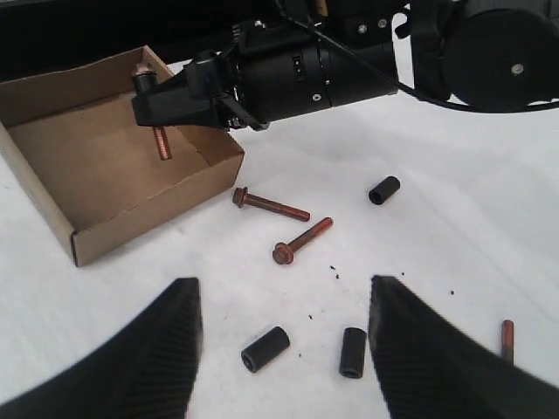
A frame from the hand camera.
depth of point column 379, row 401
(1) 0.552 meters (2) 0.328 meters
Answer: 2
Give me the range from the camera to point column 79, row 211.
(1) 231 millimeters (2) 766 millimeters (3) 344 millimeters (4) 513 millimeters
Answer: 3
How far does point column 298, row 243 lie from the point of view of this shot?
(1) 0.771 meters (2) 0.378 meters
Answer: 2
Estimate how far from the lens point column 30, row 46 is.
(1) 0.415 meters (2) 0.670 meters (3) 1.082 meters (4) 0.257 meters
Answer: 1
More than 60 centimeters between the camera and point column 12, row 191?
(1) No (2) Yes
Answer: 1
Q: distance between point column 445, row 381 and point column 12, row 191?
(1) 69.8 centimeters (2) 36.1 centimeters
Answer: 2
